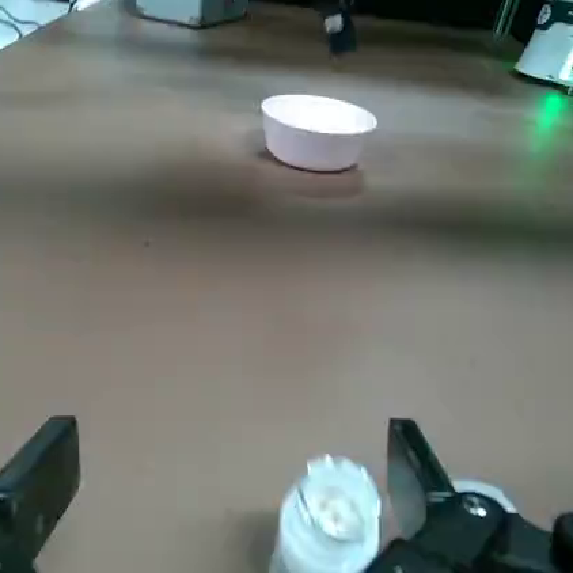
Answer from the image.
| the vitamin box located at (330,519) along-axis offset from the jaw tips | 1 centimeter |
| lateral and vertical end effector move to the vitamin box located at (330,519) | 3 centimeters to the right, 4 centimeters down |
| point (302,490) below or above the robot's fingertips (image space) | below |
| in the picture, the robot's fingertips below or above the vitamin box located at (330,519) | above |
